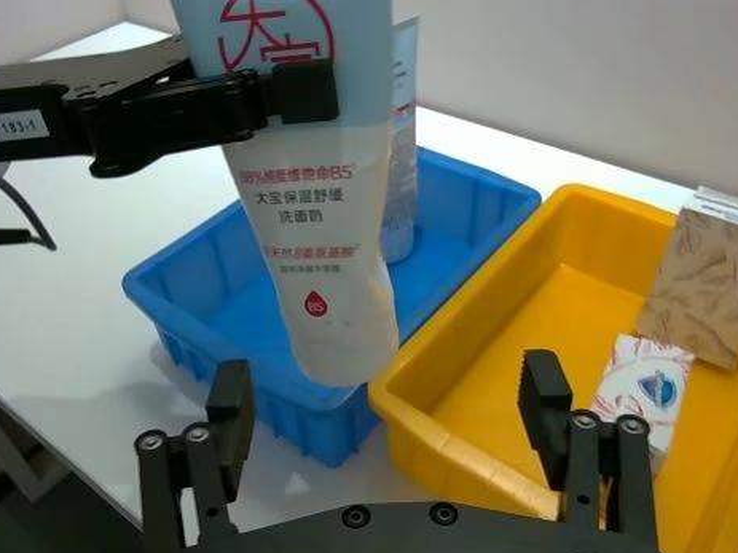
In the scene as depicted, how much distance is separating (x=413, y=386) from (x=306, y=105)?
0.20 m

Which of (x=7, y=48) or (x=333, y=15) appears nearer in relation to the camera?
(x=333, y=15)

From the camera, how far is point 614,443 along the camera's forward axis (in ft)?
0.50

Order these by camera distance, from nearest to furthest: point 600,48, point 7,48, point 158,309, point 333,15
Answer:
point 333,15, point 158,309, point 600,48, point 7,48

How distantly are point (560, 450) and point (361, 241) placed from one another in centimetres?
11.7

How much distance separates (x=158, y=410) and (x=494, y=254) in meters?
0.24

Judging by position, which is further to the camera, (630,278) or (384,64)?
(630,278)

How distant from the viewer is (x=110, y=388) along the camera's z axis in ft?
1.37

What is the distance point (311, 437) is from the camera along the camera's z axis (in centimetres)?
35.6

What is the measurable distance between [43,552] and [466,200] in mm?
941

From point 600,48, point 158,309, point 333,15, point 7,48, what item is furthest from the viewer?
point 7,48

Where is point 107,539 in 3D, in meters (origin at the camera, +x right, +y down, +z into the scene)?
(-0.434, 0.437, 1.011)

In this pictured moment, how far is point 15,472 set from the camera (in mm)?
1021

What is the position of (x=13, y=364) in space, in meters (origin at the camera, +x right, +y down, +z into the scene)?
(-0.252, 0.062, 0.437)

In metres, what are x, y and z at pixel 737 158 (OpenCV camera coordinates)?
(0.305, -0.097, 0.521)

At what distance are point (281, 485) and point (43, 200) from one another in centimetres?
39.3

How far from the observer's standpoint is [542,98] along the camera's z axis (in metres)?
0.60

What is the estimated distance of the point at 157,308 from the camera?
38.8 centimetres

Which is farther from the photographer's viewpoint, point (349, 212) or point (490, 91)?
point (490, 91)

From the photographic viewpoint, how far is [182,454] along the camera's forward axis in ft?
0.48

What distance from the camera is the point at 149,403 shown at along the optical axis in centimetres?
40.5

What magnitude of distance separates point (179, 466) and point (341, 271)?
4.64 inches

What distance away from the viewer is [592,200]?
453 mm
